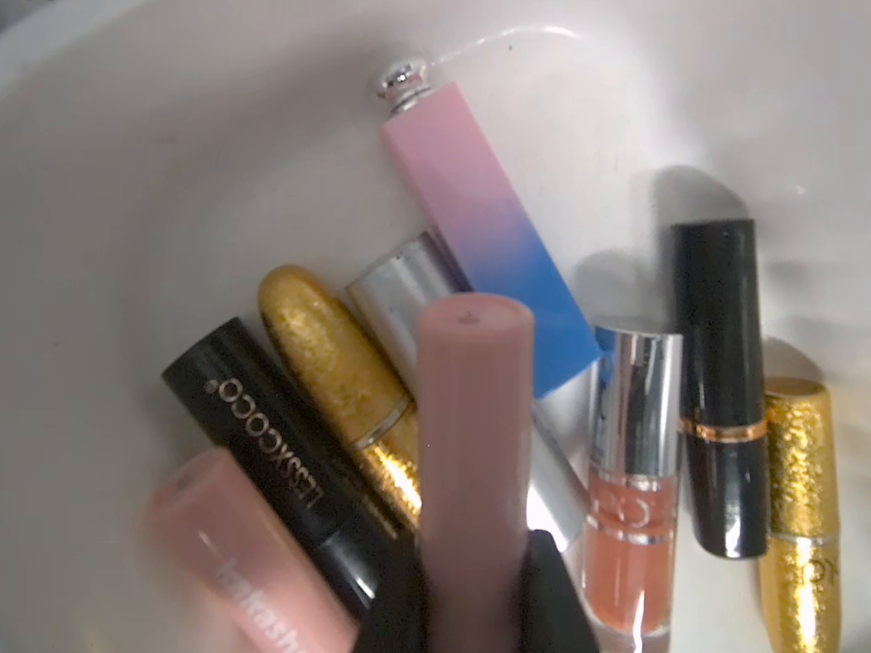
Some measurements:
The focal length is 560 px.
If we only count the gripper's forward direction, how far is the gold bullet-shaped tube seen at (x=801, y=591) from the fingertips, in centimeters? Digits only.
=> 2.4
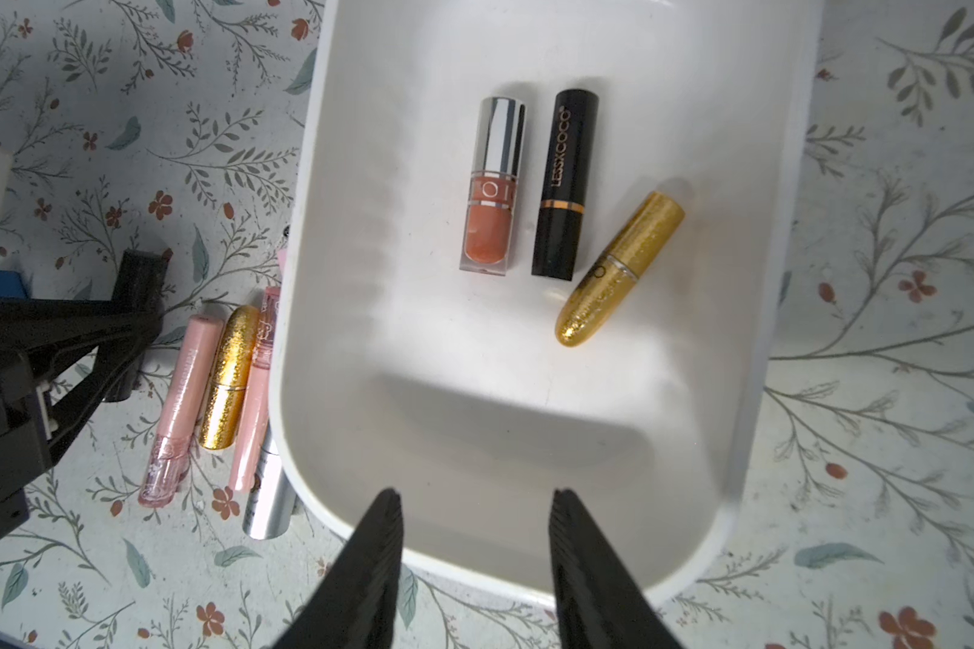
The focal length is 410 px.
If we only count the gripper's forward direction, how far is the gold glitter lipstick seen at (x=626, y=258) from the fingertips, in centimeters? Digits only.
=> 10.3
